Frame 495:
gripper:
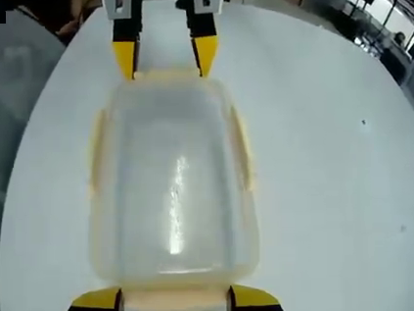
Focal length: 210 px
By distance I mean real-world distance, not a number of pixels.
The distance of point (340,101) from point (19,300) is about 23.1 inches.
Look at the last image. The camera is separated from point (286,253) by 7.3 inches.
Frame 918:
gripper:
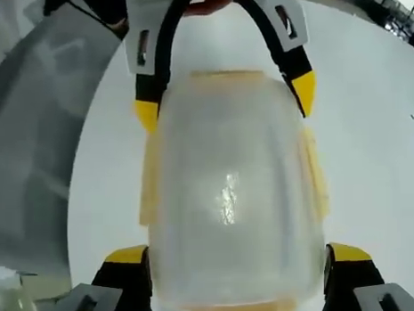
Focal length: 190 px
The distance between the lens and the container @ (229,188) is 5.5 inches.
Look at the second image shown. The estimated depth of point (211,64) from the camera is 10.2 inches.
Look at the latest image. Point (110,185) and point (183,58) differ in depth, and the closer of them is point (110,185).
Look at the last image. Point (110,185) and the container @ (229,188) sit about 5.5 inches from each other.
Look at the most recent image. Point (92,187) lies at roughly 7.7 inches from the camera.
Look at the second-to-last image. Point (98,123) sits 9.1 inches from the camera.
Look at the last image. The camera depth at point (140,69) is 5.0 inches.
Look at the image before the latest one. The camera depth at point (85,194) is 7.3 inches.
